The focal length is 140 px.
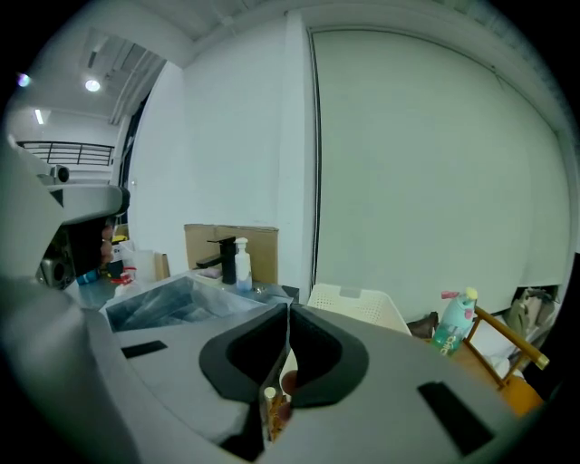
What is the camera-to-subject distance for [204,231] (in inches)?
24.35

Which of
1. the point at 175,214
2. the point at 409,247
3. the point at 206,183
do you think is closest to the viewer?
the point at 409,247

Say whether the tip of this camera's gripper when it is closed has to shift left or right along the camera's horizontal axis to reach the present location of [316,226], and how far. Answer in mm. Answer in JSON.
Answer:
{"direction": "right", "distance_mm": 132}

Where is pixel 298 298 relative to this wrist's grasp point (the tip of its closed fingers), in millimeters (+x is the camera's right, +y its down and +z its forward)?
(34, 164, 334)

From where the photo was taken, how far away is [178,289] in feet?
1.45

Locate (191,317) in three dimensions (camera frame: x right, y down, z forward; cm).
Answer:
(-38.0, 31.8, 41.0)

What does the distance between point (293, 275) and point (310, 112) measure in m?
0.69

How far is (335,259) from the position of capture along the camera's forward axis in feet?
2.10

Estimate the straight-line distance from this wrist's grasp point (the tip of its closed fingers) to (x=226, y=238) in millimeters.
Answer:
390

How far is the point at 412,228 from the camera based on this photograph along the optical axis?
51.9 centimetres

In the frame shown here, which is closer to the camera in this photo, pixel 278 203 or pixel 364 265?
pixel 278 203

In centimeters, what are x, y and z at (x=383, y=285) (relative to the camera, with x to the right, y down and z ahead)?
(46.9, 25.6, 58.7)

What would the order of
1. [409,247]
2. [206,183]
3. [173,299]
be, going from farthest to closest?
[206,183], [409,247], [173,299]

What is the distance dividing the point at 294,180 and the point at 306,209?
4.48 inches

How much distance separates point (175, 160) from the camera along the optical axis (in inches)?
27.53

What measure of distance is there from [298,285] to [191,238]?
2.078 ft

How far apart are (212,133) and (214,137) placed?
36 mm

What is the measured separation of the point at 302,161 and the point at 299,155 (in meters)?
0.03

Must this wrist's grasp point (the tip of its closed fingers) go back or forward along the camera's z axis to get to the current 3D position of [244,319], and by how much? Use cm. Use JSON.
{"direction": "back", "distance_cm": 3.2}

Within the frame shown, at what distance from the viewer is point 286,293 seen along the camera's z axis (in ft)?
1.41

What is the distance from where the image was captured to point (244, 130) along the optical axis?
0.52 m

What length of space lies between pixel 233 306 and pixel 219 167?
613mm

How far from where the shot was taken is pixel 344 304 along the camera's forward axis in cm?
42.7

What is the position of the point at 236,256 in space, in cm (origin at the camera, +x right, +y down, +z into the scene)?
(-16.8, 6.5, 40.8)

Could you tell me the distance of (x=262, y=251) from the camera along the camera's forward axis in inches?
19.86
